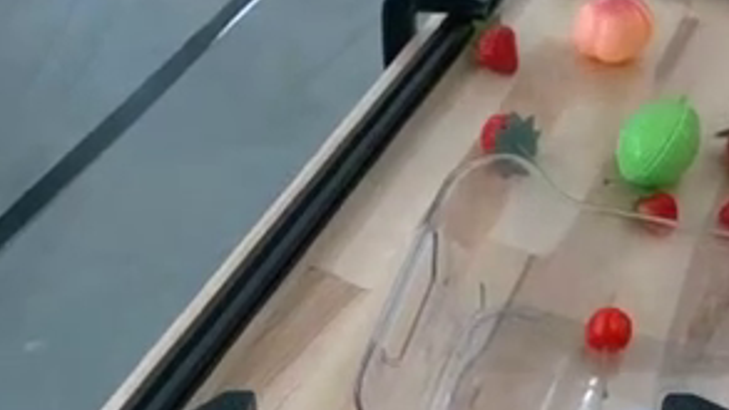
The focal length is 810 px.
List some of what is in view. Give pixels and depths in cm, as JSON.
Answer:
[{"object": "tupperware", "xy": [675, 341], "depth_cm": 43.8}]

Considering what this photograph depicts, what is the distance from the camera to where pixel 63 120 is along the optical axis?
2.04 metres

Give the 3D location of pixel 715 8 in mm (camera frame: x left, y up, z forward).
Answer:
(-279, 155, 649)

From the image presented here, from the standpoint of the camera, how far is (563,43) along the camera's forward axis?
24.96 inches

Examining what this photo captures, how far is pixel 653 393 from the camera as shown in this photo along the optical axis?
41.7 cm

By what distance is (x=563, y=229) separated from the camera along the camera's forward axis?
1.647 feet

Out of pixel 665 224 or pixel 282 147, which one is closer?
pixel 665 224

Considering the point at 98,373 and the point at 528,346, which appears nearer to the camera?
the point at 528,346

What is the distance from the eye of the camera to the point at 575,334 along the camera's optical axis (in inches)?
17.61

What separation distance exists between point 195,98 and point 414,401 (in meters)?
1.71

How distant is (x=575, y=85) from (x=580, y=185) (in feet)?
0.33

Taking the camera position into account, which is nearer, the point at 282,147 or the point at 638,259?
the point at 638,259

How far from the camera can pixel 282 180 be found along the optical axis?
1796mm

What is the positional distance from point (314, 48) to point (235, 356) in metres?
1.73

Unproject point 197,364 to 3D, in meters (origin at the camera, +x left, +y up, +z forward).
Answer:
(0.093, -0.090, 0.448)

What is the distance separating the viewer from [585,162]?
542 mm

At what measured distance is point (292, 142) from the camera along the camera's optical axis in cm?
187.3

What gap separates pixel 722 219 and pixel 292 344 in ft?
0.90
